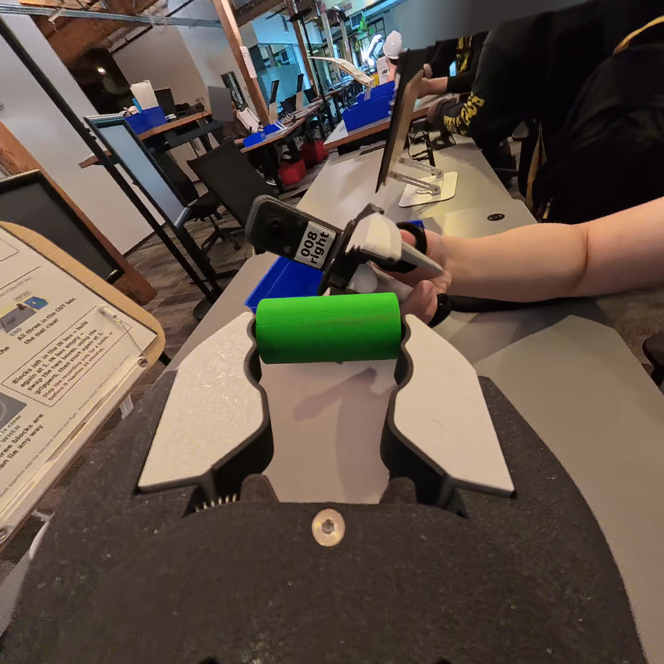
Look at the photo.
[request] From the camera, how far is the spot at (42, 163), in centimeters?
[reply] I'd estimate 361.3cm.
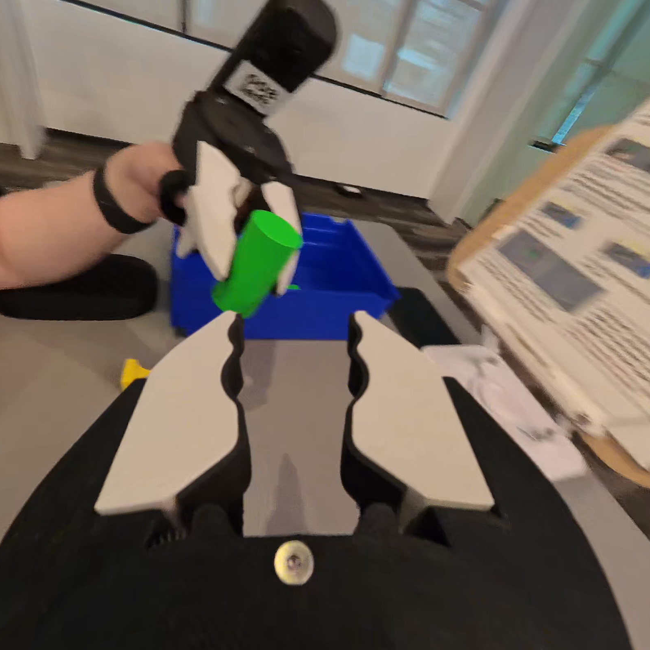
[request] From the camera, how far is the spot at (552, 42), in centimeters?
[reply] I'd estimate 257.0cm.
